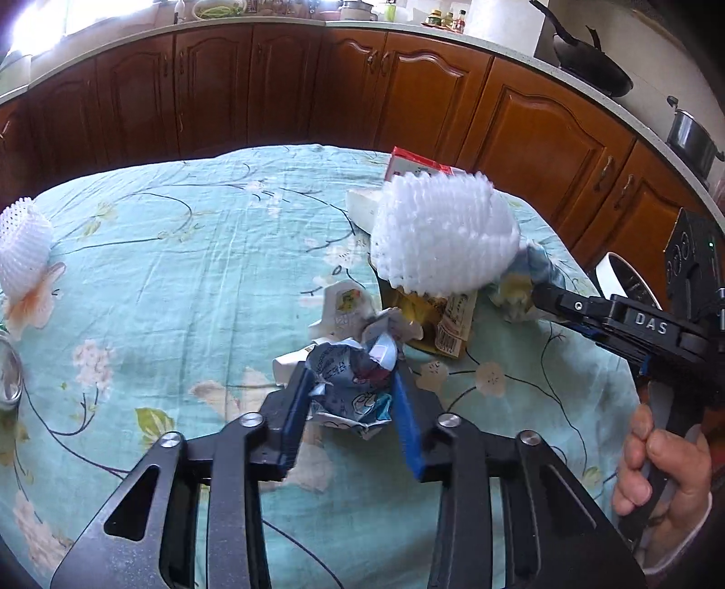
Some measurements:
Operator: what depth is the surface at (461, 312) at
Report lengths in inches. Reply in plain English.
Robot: It's roughly 7 inches from the lens.
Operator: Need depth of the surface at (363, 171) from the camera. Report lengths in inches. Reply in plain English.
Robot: The depth is 12 inches.
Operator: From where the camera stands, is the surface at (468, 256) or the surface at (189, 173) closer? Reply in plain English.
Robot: Pretty sure it's the surface at (468, 256).
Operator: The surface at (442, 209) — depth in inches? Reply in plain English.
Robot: 5 inches, roughly.
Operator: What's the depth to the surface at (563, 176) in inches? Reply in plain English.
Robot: It's roughly 21 inches from the lens.
